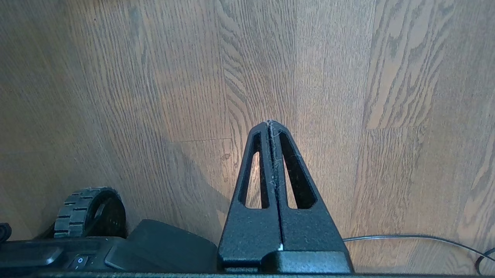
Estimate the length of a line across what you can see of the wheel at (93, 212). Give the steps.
Real span ≈ 12.3 cm
Endpoints: (58, 212), (124, 212)
Span in pixels = 124 − 58 = 66 px
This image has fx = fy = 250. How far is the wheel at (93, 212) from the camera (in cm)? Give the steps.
Depth = focal length × real span ÷ span in pixels = 250 × 12.3 ÷ 66 = 46.6 cm
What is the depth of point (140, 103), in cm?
45.7
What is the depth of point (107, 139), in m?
0.487
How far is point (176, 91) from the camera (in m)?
0.447
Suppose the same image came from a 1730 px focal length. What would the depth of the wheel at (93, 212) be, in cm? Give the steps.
Depth = focal length × real span ÷ span in pixels = 1730 × 12.3 ÷ 66 = 322.4 cm
